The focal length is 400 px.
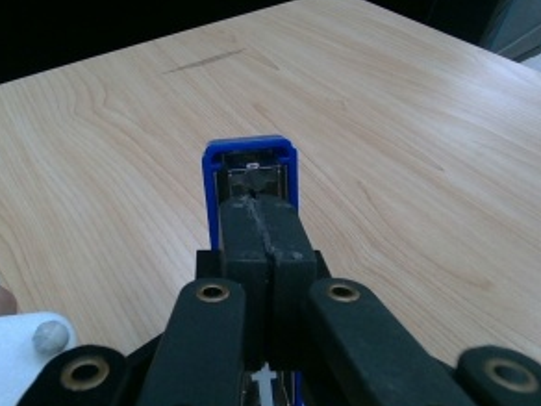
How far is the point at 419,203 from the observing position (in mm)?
272

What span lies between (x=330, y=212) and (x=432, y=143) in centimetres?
11.2

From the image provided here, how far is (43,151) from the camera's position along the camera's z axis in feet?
0.934

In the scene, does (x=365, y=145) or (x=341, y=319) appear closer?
(x=341, y=319)

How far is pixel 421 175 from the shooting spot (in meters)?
0.291

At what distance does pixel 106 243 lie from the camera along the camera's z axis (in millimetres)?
230

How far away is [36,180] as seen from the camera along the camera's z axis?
26.3 centimetres

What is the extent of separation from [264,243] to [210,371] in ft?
0.117

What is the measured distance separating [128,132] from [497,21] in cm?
140.0

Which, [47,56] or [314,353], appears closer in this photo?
[314,353]

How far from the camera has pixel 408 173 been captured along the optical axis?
0.291m

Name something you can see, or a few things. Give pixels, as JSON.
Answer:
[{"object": "raised lid", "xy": [251, 158]}]

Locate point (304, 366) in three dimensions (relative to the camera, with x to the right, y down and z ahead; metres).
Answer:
(0.006, 0.031, 0.077)

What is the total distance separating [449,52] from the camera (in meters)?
0.422

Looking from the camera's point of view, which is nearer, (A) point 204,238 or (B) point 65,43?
(A) point 204,238

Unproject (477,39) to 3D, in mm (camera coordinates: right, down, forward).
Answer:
(630, -502, 1327)

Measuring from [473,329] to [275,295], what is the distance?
0.172 meters

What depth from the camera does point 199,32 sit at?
0.435 meters
